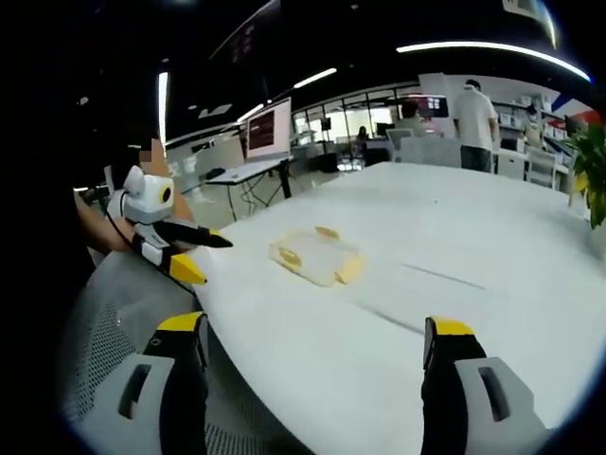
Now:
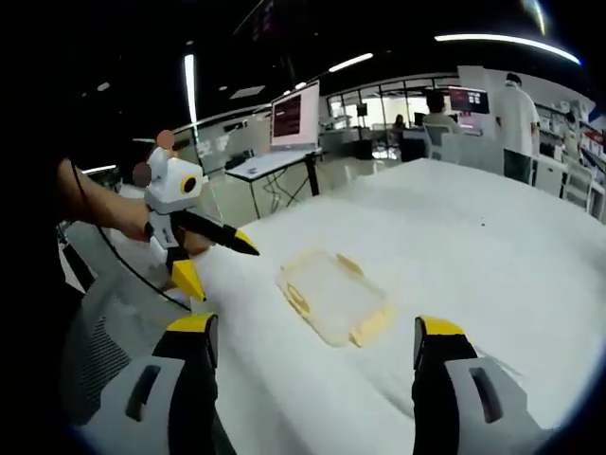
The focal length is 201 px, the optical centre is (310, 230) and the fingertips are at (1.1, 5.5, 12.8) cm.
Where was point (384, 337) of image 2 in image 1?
[363, 276]
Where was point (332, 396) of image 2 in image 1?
[331, 320]
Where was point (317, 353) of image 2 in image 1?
[310, 293]
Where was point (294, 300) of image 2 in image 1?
[287, 260]
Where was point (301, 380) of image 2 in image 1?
[302, 314]
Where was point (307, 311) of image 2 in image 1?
[299, 265]
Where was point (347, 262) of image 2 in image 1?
[325, 231]
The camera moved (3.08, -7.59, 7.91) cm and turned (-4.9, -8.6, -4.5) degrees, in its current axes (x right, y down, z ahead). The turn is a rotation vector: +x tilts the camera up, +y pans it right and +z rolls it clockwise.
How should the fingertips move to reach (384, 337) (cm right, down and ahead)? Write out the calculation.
In image 1: (363, 276)
Lens distortion: too large to triangulate
Depth by eye ≈ 20.5 cm
Right of the camera ≈ 8.9 cm
Down from the camera ≈ 12.8 cm
Offset = (right, down, depth) − fingertips = (8.9, 12.8, 20.5) − (1.1, 5.5, 12.8) = (7.8, 7.3, 7.7) cm
Would closing now pinch that exact spot? no
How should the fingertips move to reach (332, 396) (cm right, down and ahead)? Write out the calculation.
In image 1: (331, 320)
Lens distortion: too large to triangulate
Depth by eye ≈ 15.5 cm
Right of the camera ≈ 2.3 cm
Down from the camera ≈ 17.2 cm
Offset = (right, down, depth) − fingertips = (2.3, 17.2, 15.5) − (1.1, 5.5, 12.8) = (1.2, 11.7, 2.7) cm
Would closing now pinch that exact spot? no
